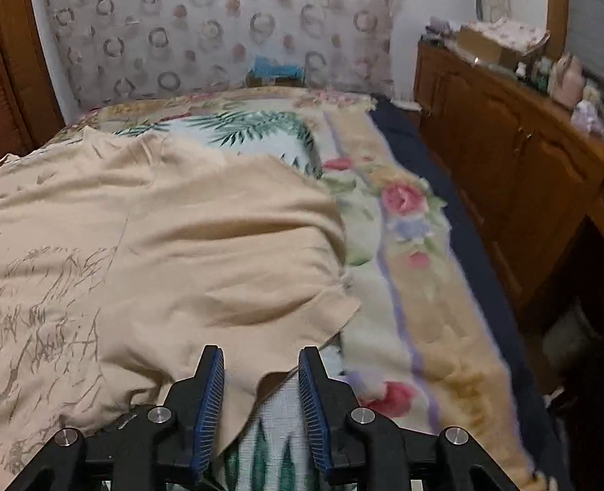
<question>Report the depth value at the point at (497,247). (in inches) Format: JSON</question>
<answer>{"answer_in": 45.1}</answer>
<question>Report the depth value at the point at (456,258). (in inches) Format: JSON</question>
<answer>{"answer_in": 24.9}</answer>
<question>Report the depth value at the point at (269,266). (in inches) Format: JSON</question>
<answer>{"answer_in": 7.8}</answer>
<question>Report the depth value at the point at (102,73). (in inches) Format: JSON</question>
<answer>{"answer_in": 64.4}</answer>
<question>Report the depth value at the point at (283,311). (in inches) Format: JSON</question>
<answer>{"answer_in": 7.1}</answer>
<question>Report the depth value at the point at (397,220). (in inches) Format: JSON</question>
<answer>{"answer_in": 27.1}</answer>
